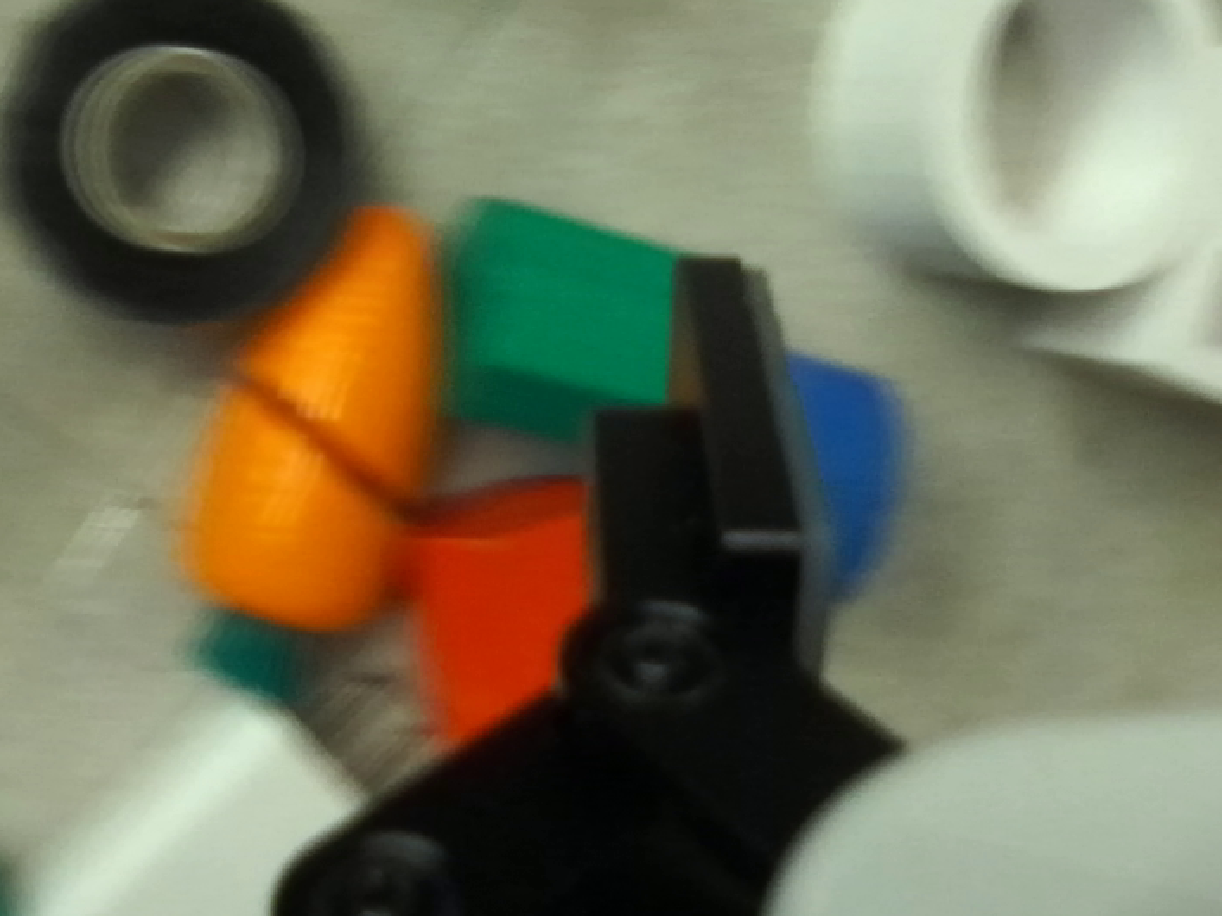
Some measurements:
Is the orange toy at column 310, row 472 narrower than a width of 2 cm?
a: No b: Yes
a
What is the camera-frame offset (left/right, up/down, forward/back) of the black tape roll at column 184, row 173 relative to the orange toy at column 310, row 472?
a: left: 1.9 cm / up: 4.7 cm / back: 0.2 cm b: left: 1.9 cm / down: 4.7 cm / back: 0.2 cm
a
